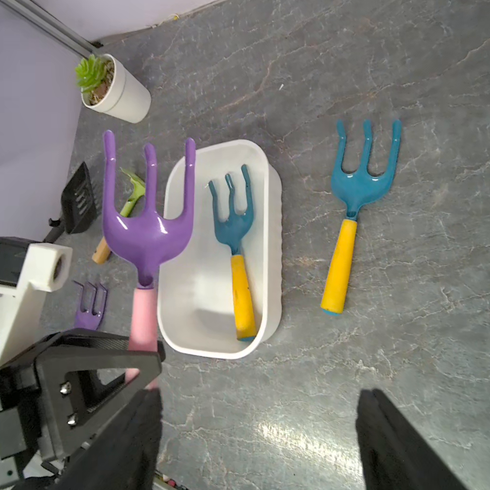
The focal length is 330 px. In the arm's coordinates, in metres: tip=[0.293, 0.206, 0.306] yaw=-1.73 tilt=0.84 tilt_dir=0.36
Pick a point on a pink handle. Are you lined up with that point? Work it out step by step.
Pink handle: pixel (144, 296)
Where the gripper would land if lowered straight down: (390, 340)
Gap right in the picture ≈ -0.149 m
Gap up in the picture ≈ 0.035 m
Picture right, in the arm's axes = (cos(yaw), sin(yaw)) = (cos(-1.73), sin(-1.73)) = (-0.159, -0.987)
Picture up, in the arm's axes = (-sin(yaw), cos(yaw)) = (0.987, -0.159)
Move = gap right × picture right + gap up × picture up = -0.149 × (-0.159, -0.987) + 0.035 × (0.987, -0.159) = (0.058, 0.141) m
New position = tip + move = (0.293, 0.206) + (0.058, 0.141) = (0.351, 0.347) m
Length of the move = √(0.058² + 0.141²) = 0.152 m
Lined up (within 0.02 m)? 0.152 ≥ 0.02, so no
